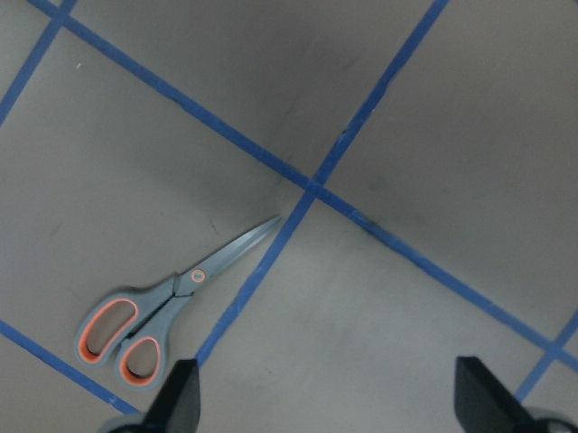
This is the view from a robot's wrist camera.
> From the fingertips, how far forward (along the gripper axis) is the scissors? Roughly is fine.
172mm
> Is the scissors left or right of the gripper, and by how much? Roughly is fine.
left 121mm
